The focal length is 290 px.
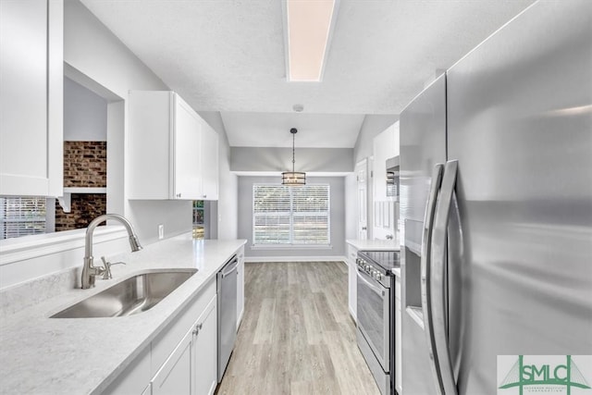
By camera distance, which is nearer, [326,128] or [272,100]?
[272,100]

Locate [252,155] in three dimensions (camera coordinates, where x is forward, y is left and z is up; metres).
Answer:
(6.31, 0.95, 0.90)

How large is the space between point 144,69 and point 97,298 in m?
1.77

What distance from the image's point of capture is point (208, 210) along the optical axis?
5.87m

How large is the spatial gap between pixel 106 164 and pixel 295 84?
5.42 ft

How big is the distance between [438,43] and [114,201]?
2.48 m

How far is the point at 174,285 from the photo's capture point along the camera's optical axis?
194cm

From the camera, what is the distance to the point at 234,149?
6.28 m

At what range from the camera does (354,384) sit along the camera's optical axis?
220 cm

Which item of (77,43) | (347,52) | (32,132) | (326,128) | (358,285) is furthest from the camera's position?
(326,128)

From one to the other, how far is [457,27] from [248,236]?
599cm

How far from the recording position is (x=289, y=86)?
2646 mm

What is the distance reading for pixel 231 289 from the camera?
8.28 ft

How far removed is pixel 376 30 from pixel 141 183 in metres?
1.93

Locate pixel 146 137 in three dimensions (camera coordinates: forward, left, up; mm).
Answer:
(2162, 1111, 447)

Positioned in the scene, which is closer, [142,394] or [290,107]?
[142,394]

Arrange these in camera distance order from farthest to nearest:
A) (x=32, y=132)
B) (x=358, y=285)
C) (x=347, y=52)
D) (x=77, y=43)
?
(x=358, y=285) → (x=347, y=52) → (x=77, y=43) → (x=32, y=132)

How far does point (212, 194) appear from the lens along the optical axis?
10.8 ft

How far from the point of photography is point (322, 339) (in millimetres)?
2914

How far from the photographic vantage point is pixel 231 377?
7.44 feet

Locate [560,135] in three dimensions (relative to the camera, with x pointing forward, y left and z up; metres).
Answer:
(0.46, -0.42, 0.10)

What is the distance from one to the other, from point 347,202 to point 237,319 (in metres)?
4.49

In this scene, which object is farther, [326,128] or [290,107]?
[326,128]
